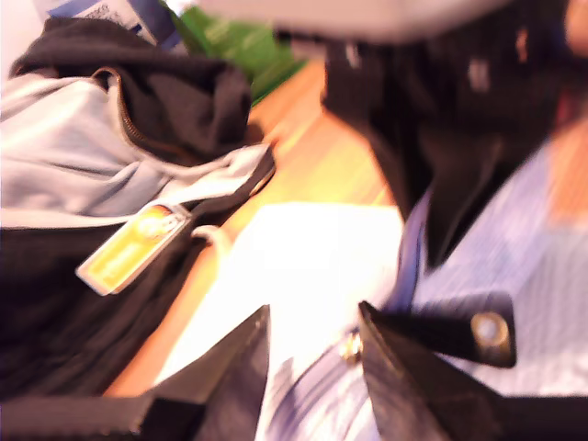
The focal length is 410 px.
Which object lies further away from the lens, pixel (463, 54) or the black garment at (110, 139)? The black garment at (110, 139).
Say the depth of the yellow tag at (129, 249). 15.3 inches.
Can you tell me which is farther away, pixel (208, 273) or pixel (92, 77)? Pixel (92, 77).
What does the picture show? A gripper is over a wooden surface with a blue-and-white striped fabric item below it and a grey and black garment to the left.
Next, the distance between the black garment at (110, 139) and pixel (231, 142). 4.6 inches.
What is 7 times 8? 56
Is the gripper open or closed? It is open.
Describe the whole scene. A grey and black garment with a yellow label on it lies on the left of a wooden surface. A bright white area is in the middle, with light blue striped fabric and a dark strap-like piece with a round metallic stud on the right. Dark gripper parts show at the bottom and a blurry dark mechanism is at the upper right.
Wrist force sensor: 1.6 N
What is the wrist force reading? The wrist force sensor reads 1.6 N.
